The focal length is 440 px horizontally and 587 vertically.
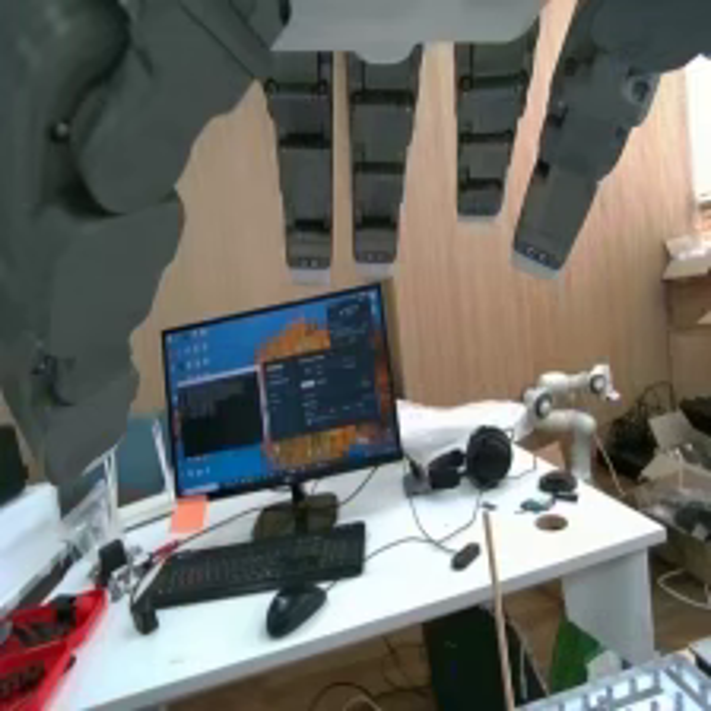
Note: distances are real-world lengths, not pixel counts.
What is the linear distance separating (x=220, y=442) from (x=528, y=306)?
87.86 inches

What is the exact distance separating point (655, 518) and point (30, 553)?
2313 millimetres

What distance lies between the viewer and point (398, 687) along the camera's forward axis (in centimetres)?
162.9

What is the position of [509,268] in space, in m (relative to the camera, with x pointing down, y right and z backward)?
(-0.401, 0.927, -2.698)

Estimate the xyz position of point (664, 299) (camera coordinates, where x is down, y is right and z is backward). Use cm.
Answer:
(-27.3, 205.1, -290.3)

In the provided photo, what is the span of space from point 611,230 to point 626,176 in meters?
0.289

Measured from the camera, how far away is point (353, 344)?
1.039 metres

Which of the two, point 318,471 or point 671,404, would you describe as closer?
point 318,471

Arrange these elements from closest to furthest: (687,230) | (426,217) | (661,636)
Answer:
(661,636)
(426,217)
(687,230)

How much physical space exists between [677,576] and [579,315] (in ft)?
4.254

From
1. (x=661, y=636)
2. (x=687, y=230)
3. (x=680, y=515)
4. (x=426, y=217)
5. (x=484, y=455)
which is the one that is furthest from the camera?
(x=687, y=230)

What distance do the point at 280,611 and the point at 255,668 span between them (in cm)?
7.0

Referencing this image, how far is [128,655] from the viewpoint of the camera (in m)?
0.710

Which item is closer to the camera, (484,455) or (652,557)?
(484,455)

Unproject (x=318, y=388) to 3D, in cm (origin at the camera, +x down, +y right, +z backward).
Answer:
(6.3, -9.8, -103.7)

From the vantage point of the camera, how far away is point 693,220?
2903mm

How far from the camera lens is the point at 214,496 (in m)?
1.030

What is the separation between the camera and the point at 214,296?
264.6 cm

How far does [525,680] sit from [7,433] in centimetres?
129.7

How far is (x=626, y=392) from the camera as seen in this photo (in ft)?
9.555

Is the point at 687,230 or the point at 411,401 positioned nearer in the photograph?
the point at 411,401

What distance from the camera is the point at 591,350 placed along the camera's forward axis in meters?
2.850

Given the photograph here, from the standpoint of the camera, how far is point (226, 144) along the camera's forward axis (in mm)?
2617
